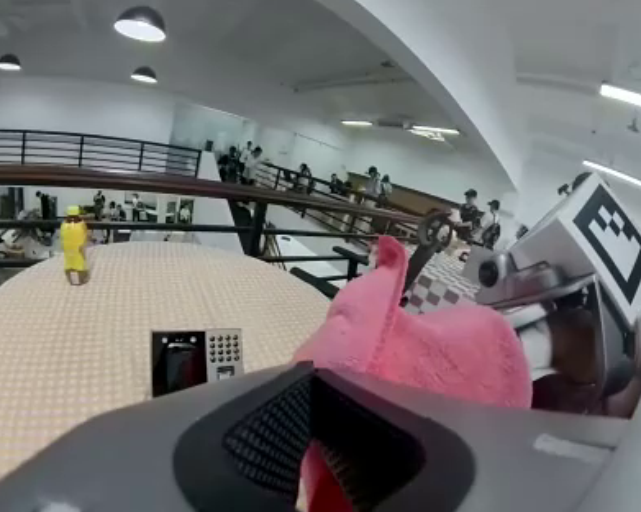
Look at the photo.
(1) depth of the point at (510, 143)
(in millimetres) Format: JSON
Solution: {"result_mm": 3837}
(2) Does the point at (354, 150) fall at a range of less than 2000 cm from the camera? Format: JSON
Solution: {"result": true}
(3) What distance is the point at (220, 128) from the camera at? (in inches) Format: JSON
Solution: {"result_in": 268.7}
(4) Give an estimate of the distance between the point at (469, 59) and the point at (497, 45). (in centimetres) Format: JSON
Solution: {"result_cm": 105.6}
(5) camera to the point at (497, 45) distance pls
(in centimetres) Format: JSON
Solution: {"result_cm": 231.7}
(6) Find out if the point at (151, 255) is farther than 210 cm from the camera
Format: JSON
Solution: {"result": false}
